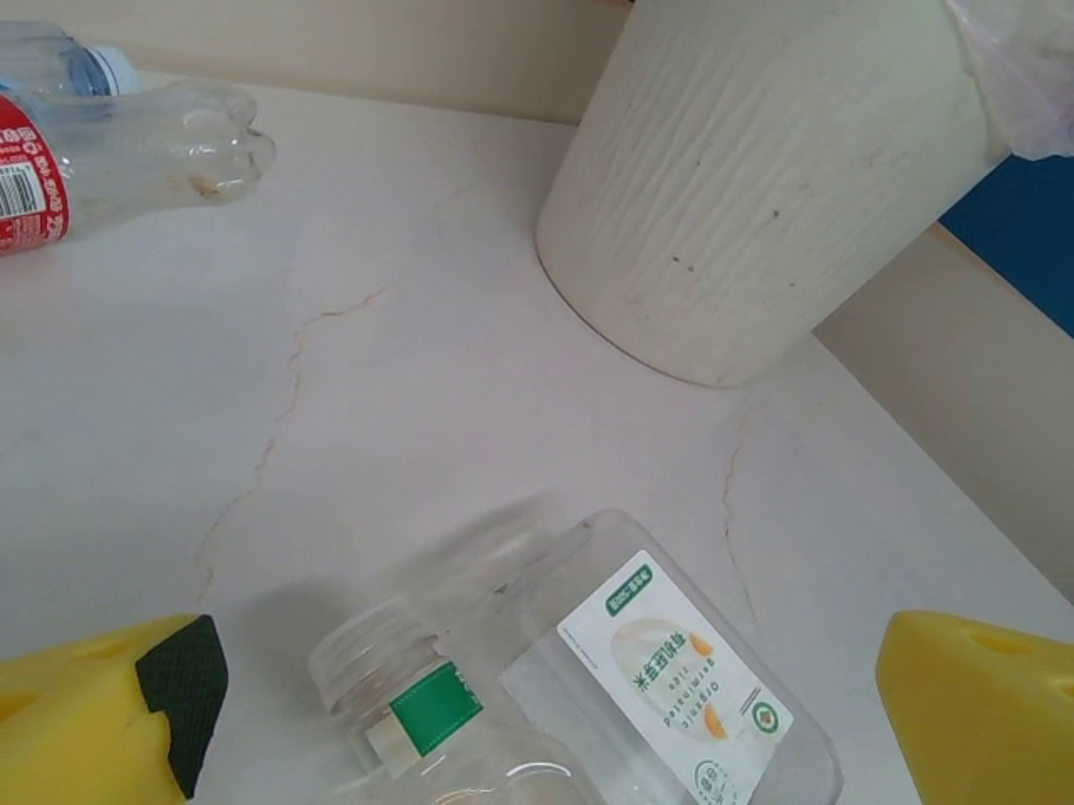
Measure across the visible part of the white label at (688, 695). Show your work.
Real size ≈ 8.5 cm
Edges: (596, 592), (760, 776)
Size in the image = √((760 − 596)² + (776 − 592)²) = 246 px
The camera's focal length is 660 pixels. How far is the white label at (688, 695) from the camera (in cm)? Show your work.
Distance from the camera = focal length × real size / size in the image = 660 × 8.5 / 246 = 22.8 cm
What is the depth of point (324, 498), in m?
0.284
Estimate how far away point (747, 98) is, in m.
0.333
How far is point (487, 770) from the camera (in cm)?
23.9
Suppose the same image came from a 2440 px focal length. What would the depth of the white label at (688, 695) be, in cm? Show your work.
Distance from the camera = focal length × real size / size in the image = 2440 × 8.5 / 246 = 84.3 cm
